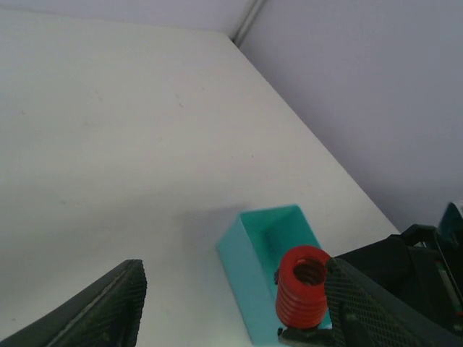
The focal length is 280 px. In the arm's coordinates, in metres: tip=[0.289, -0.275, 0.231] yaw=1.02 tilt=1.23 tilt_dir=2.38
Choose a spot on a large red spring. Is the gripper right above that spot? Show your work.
Large red spring: pixel (301, 298)
Spot straight below the gripper: below the picture
Error right in the picture ≈ 0.058 m
Error up in the picture ≈ 0.011 m
Picture right, in the arm's axes = (cos(yaw), sin(yaw)) = (cos(1.02), sin(1.02)) = (0.523, 0.852)
Picture up, in the arm's axes = (-sin(yaw), cos(yaw)) = (-0.852, 0.523)
Move = error right × picture right + error up × picture up = 0.058 × (0.523, 0.852) + 0.011 × (-0.852, 0.523) = (0.021, 0.055) m
Goal = tip + move = (0.289, -0.275) + (0.021, 0.055) = (0.310, -0.220) m
Length of the move = √(0.021² + 0.055²) = 0.059 m
Lined up (within 0.02 m)? 0.059 ≥ 0.02, so no
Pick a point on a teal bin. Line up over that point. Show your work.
Teal bin: pixel (264, 233)
Spot straight below the gripper: below the picture
Error right in the picture ≈ 0.173 m
Error up in the picture ≈ 0.175 m
Picture right, in the arm's axes = (cos(yaw), sin(yaw)) = (cos(1.02), sin(1.02)) = (0.523, 0.852)
Picture up, in the arm's axes = (-sin(yaw), cos(yaw)) = (-0.852, 0.523)
Move = error right × picture right + error up × picture up = 0.173 × (0.523, 0.852) + 0.175 × (-0.852, 0.523) = (-0.059, 0.239) m
Goal = tip + move = (0.289, -0.275) + (-0.059, 0.239) = (0.230, -0.036) m
Length of the move = √((-0.059)² + 0.239²) = 0.246 m
Lined up to begin with (within 0.02 m)? 0.246 ≥ 0.02, so no
